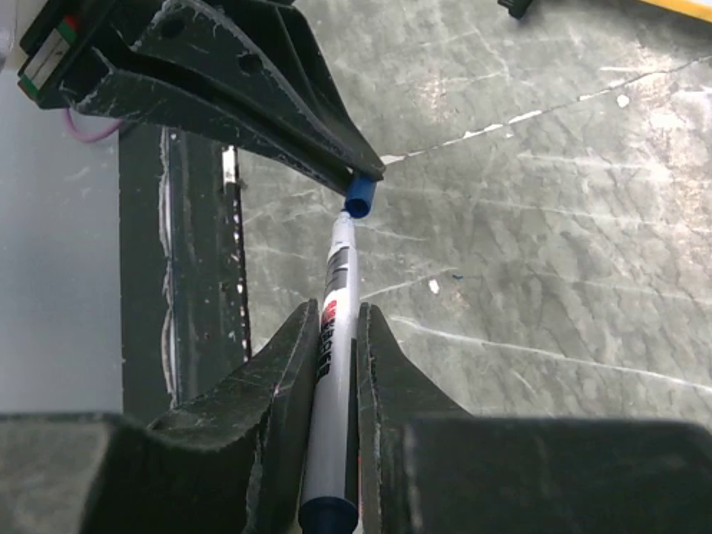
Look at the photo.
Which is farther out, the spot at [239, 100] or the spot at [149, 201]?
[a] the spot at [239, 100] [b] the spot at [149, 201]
[b]

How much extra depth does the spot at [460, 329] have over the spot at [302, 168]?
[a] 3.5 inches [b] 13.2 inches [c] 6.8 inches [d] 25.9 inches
[a]

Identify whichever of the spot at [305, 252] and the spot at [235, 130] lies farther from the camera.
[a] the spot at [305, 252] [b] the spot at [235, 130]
[a]

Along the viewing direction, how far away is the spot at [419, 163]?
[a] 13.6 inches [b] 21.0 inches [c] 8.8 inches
[a]

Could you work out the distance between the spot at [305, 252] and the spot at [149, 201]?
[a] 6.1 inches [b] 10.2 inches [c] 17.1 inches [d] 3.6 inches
[a]

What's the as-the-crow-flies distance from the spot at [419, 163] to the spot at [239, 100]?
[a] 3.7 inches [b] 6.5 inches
[b]

